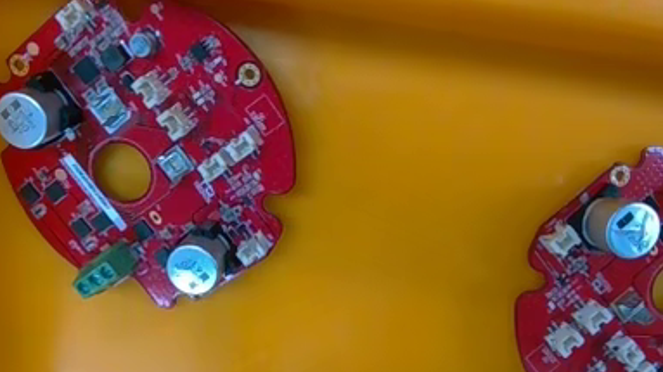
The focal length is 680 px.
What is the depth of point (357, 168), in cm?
21.0
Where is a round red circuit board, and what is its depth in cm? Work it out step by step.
Pixel: (210, 132)
Endpoints: (63, 8), (232, 278)
Size in pixels = sqrt((232 - 63)**2 + (278 - 8)**2) = 319 px
Real size ~ 8.8 cm
Distance from the camera = focal length * real size / size in pixels = 680 * 8.8 / 319 = 18.8 cm
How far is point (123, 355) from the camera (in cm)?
23.4
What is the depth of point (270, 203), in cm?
21.4
